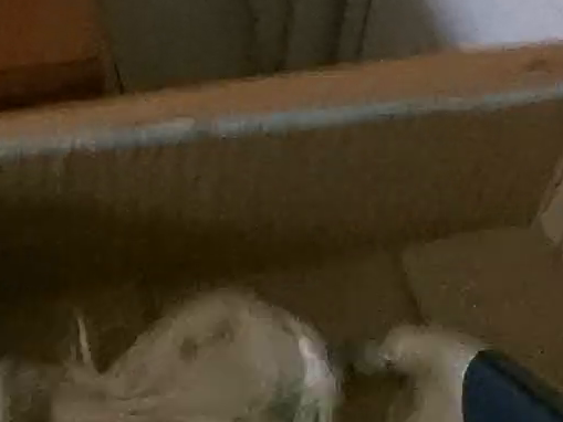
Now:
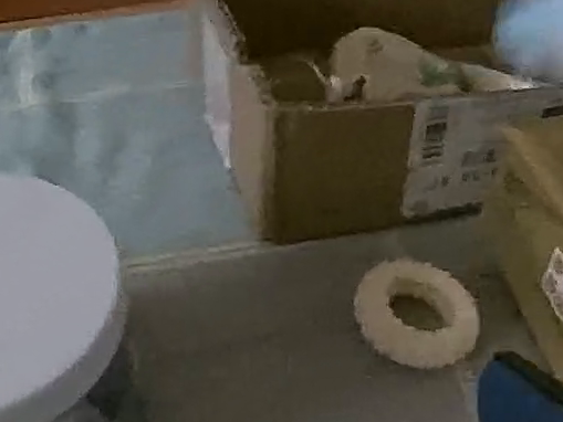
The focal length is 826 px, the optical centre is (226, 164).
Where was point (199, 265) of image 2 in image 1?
out of view
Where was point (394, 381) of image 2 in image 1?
out of view
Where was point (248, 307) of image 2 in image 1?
out of view
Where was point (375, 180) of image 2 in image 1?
out of view
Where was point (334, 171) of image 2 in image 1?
out of view
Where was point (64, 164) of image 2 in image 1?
out of view
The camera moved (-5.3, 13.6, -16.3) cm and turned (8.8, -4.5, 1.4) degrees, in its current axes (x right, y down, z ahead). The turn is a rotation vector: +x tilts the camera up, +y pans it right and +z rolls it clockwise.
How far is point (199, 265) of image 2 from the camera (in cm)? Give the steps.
In image 1: out of view, so can't triangulate
Depth by eye: about 31.6 cm
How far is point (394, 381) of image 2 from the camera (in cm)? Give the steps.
In image 1: out of view, so can't triangulate
Depth by eye: about 27.0 cm
